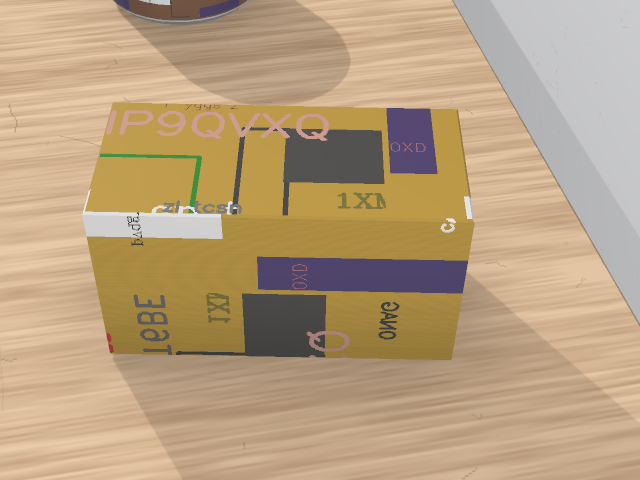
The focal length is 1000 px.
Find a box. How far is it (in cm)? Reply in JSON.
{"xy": [280, 230], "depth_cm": 32.7}
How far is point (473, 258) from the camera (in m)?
0.412
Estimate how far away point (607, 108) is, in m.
0.496
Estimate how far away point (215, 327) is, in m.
0.361
